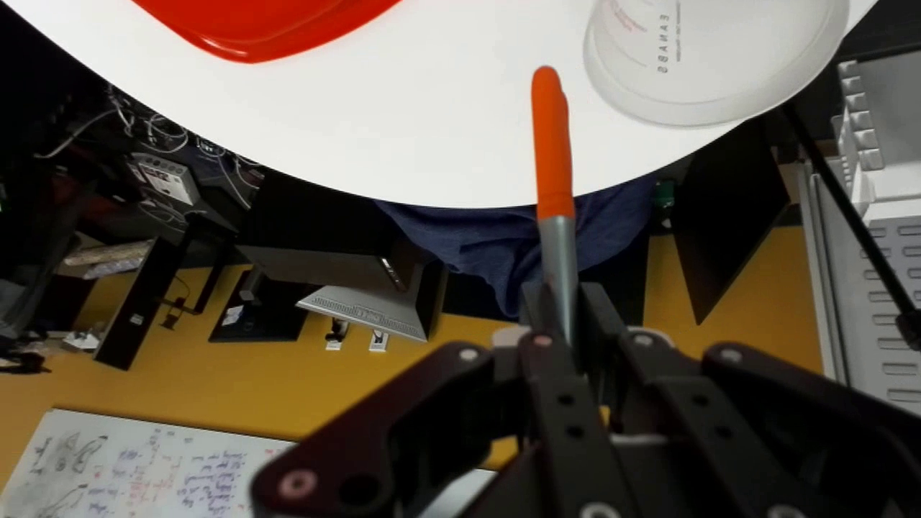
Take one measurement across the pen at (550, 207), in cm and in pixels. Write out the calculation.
Physical size ~ 1.1 cm
Opposite edges: (537, 208), (573, 207)
Size in the image = sqrt((573 - 537)**2 + (208 - 207)**2) = 36 px
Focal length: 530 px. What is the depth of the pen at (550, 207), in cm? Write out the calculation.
Distance from the camera = focal length * physical size / size in the image = 530 * 1.1 / 36 = 16.2 cm
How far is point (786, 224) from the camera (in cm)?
137.8
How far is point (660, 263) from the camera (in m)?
1.481
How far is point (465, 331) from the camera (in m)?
1.757
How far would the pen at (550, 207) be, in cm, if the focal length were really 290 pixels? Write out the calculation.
Distance from the camera = focal length * physical size / size in the image = 290 * 1.1 / 36 = 8.9 cm
